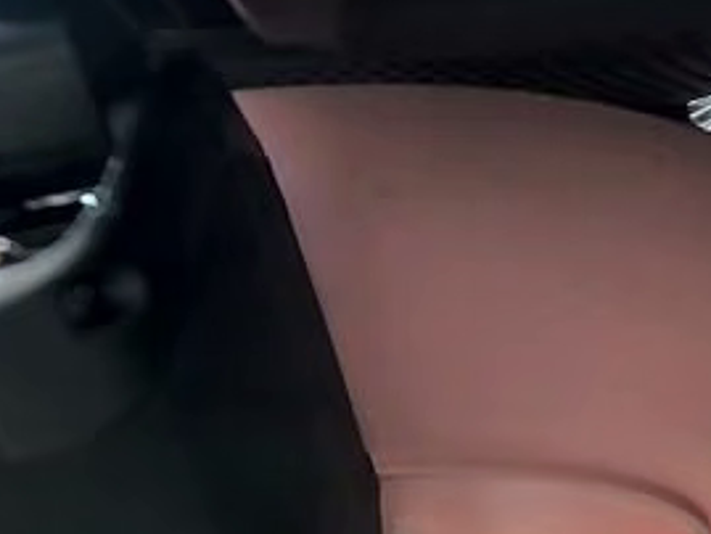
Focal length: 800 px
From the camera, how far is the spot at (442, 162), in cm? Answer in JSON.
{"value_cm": 7.5}
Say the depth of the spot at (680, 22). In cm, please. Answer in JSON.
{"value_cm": 6.3}
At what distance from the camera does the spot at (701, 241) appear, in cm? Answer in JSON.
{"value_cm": 7.8}
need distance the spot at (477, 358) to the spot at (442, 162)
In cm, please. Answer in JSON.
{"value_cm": 2.0}
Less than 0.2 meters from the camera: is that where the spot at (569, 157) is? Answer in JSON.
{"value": true}
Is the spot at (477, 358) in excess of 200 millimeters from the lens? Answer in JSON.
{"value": false}
